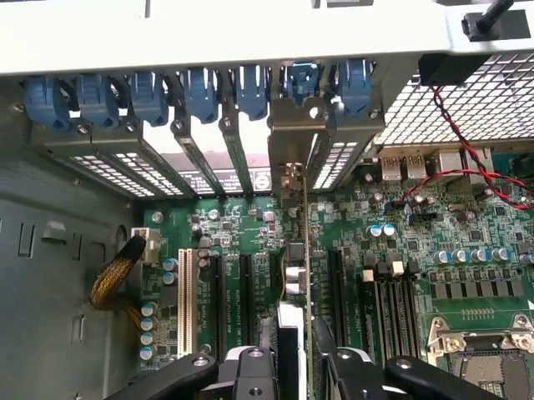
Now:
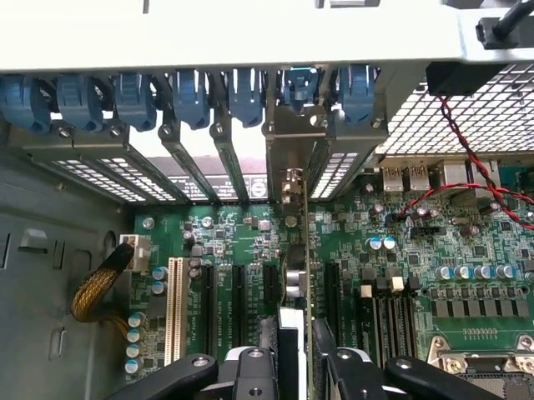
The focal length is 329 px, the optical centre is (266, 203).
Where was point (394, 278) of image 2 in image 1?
[394, 263]
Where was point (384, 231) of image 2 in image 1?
[383, 218]
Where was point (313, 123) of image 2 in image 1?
[314, 116]
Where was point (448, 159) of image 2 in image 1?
[443, 148]
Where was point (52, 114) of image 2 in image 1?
[70, 112]
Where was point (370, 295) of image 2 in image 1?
[371, 279]
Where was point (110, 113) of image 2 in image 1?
[125, 110]
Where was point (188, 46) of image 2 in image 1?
[200, 46]
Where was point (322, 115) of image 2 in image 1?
[323, 107]
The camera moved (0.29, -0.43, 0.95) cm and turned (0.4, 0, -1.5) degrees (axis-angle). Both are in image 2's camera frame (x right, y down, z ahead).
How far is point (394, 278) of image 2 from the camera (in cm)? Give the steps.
In image 1: (394, 263)
Lens distortion: small
With the camera's turn undone = (394, 263) rotated by (-0.4, 0, 1.5) degrees = (393, 269)
Parallax in y = 269 - 278 = -9 px, too small to triangulate
Depth by eye ≈ 20.3 cm
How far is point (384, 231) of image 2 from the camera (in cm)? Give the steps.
In image 1: (383, 218)
Lens distortion: small
With the camera's turn undone = (383, 218) rotated by (-0.4, 0, 1.5) degrees = (383, 223)
Parallax in y = 223 - 231 = -8 px, too small to triangulate
Depth by eye ≈ 22.7 cm
